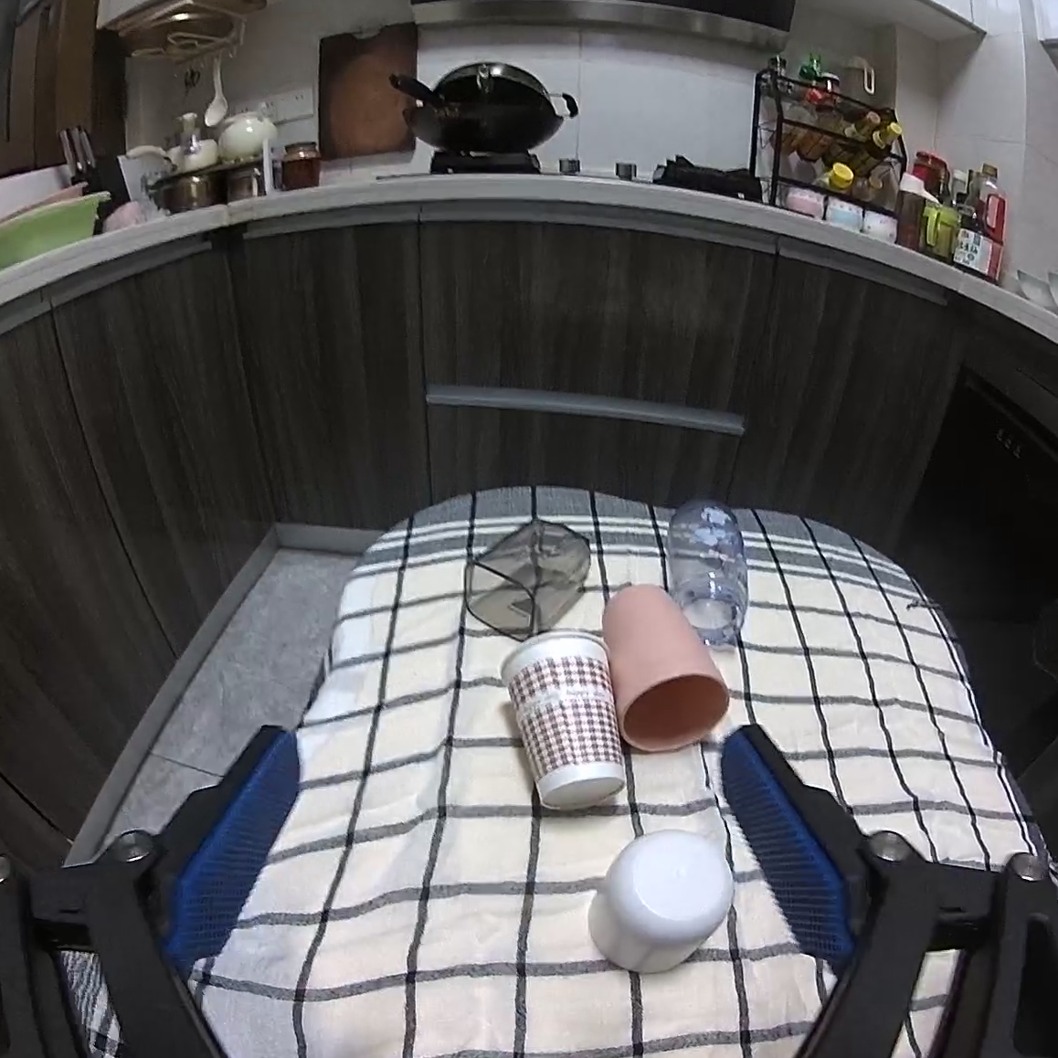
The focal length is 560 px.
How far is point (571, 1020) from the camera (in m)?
0.220
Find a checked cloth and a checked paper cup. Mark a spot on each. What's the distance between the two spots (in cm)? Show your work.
Checked cloth: pixel (412, 978), depth ≈ 23.7 cm
Checked paper cup: pixel (559, 684), depth ≈ 32.5 cm
Difference across the image ≈ 16.7 cm
Depth difference = 32.5 - 23.7 = 8.8 cm
Distance = √(difference across the image² + depth difference²) = √(16.7² + 8.8²) = 18.9 cm
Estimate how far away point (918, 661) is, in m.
0.414
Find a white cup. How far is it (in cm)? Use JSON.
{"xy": [665, 894], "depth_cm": 21.8}
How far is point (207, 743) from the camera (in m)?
0.880
